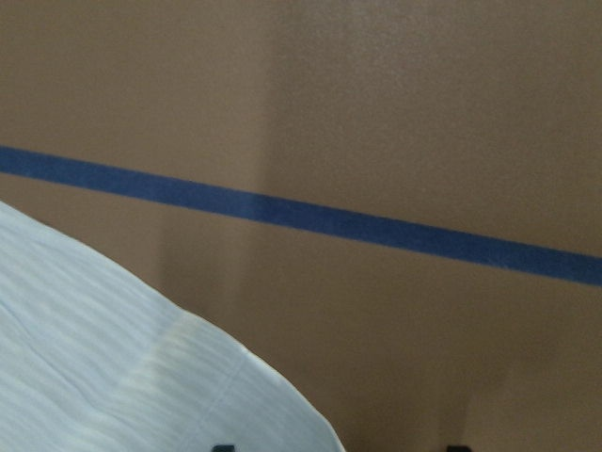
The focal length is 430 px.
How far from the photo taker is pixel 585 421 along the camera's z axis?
0.16m

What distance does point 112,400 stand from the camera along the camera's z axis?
163 mm

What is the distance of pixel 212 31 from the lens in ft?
0.53

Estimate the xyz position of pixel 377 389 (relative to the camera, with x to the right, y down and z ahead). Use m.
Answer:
(0.028, 0.061, 0.162)

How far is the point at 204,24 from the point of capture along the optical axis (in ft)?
0.53

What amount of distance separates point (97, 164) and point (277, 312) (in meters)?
0.09

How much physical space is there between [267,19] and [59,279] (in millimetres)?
124

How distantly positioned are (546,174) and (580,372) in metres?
0.07

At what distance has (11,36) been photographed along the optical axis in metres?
0.17

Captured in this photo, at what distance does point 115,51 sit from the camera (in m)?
0.16

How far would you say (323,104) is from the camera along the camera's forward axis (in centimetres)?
16.0

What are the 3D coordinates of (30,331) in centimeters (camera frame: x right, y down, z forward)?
(-10.3, 4.1, 16.5)

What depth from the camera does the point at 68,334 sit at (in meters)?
0.16

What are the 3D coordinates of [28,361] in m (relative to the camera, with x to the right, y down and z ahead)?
(-0.104, 0.052, 0.165)

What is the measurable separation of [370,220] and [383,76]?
5.3 cm

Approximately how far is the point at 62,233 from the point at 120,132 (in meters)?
0.04

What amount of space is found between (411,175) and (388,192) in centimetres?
1.0

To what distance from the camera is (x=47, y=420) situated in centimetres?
16.5
